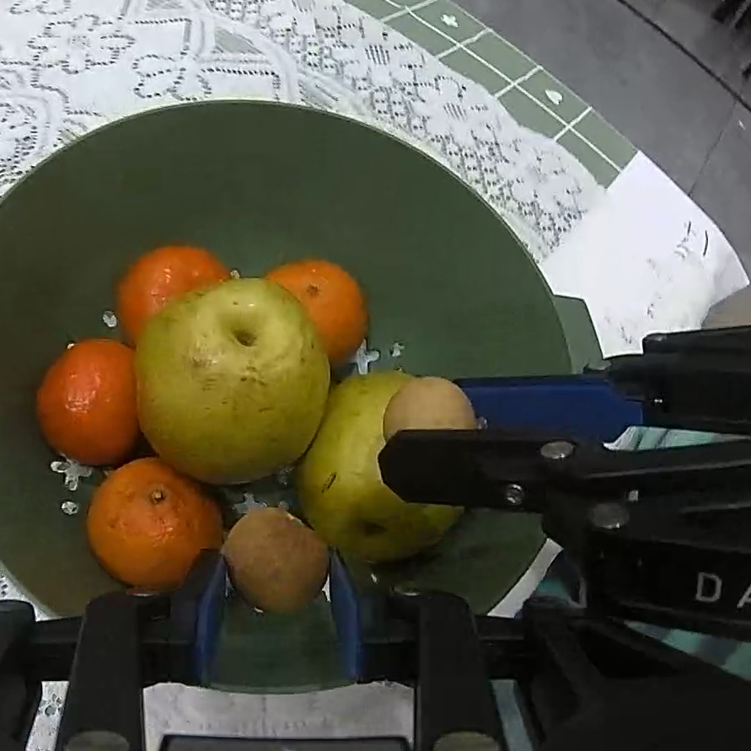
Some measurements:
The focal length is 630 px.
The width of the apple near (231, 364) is 57 millimetres.
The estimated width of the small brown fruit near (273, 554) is 27 millimetres.
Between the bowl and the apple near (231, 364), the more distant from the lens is the bowl.
